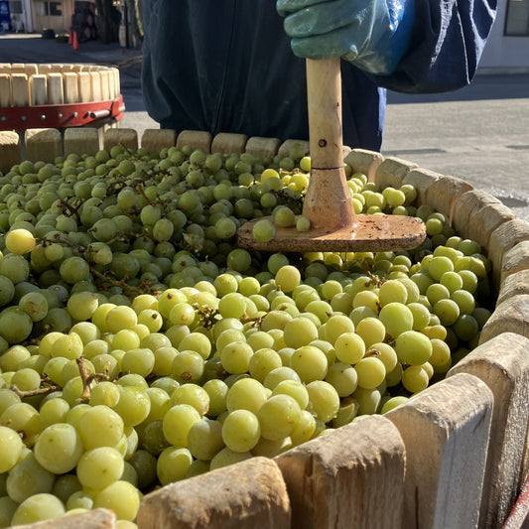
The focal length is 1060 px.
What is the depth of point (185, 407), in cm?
48.8
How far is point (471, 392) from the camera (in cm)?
46.4
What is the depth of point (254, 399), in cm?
48.1
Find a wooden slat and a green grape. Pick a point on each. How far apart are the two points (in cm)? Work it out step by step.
Wooden slat: at (220, 499), depth: about 39.1 cm
Green grape: at (38, 509), depth: about 41.6 cm
Gap across the image: about 7.3 cm
Depth gap = 41.6 - 39.1 = 2.5 cm
Straight-line distance = sqrt(gap across the image^2 + depth gap^2) = sqrt(7.3^2 + 2.5^2) = 7.7 cm
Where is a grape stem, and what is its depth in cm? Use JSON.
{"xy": [87, 380], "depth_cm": 49.1}
